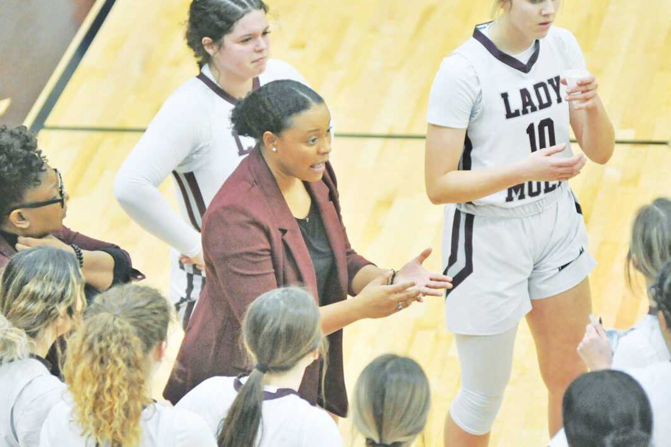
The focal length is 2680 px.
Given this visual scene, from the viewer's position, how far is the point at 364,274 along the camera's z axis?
6.79m

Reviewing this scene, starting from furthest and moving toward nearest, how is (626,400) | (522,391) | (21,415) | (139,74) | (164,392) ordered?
(139,74) → (522,391) → (164,392) → (21,415) → (626,400)

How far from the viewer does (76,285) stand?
566 centimetres

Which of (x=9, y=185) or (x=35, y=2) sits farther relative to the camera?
(x=35, y=2)

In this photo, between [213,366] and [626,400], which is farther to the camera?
[213,366]

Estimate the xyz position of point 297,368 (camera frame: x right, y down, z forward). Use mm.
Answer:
(-76, 291, 5395)

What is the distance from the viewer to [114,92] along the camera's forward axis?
1237cm

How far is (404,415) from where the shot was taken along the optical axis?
188 inches

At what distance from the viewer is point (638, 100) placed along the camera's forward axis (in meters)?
11.5

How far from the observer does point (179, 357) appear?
21.2 feet

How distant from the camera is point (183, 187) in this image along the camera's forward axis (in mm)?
7788

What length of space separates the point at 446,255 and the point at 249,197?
1.36 m

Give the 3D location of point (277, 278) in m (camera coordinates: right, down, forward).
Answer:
(-0.13, 0.13, 6.22)

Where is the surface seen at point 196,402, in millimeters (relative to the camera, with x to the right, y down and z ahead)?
(-289, 373, 5586)

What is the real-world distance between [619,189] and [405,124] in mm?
1339

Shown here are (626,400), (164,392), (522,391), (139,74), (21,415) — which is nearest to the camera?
(626,400)

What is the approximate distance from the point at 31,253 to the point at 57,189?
0.88 metres

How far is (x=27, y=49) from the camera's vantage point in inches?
513

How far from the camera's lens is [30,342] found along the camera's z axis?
561 centimetres

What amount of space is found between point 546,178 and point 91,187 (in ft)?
15.3

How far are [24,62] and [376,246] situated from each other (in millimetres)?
3171

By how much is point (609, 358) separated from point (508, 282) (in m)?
1.86

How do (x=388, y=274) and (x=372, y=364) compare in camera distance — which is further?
(x=388, y=274)
